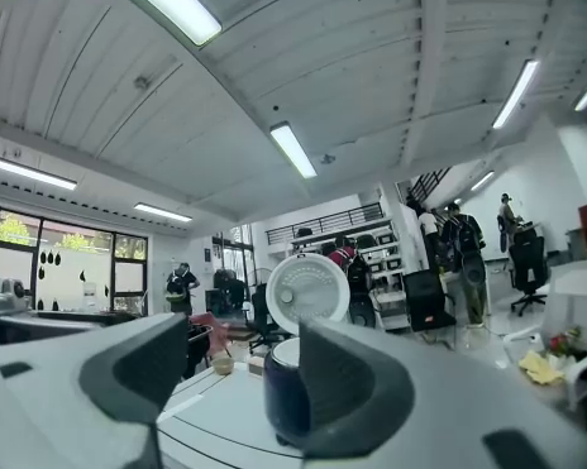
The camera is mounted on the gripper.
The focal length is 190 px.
<question>Let me know the depth of the surface at 338,234. Use m. Round it. Leave out the unit.</question>
<answer>3.5</answer>
<question>Depth ordering question: the surface at 357,182 in front of the surface at 211,389 relative to the camera?</question>
<answer>no</answer>
<question>Figure out whether the surface at 347,297 or the surface at 227,177 is nearer the camera.</question>
<answer>surface at 347,297</answer>
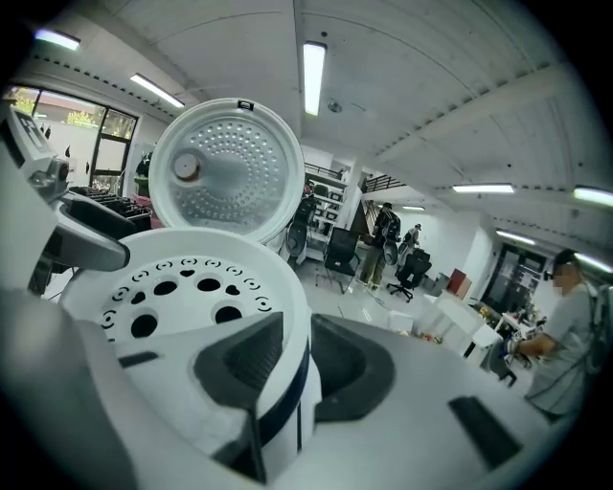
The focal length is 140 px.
<question>Let me know the depth of the surface at 183,174. Use m. Round it. Leave out the unit.</question>
<answer>0.2</answer>
<question>Depth ordering question: the surface at 261,252 in front of the surface at 408,189 relative to the camera?</question>
<answer>yes</answer>
<question>Figure out whether the surface at 210,256 or the surface at 292,234 is nearer the camera.</question>
<answer>surface at 210,256</answer>
